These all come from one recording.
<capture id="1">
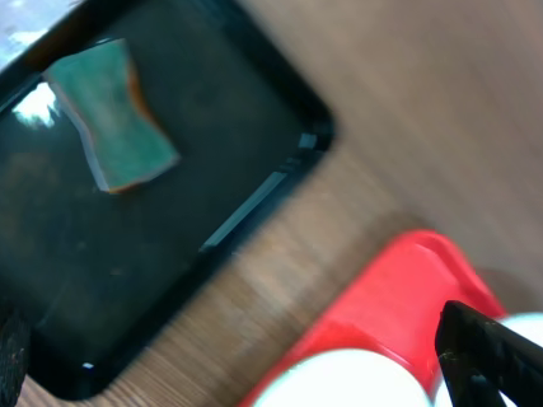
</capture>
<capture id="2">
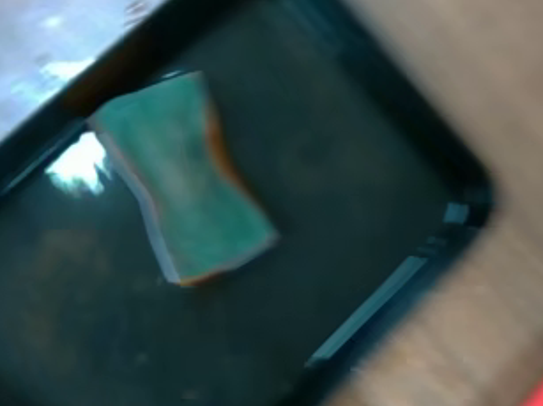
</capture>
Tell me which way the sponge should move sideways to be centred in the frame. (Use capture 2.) Right.
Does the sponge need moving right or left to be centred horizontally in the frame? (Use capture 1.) Right.
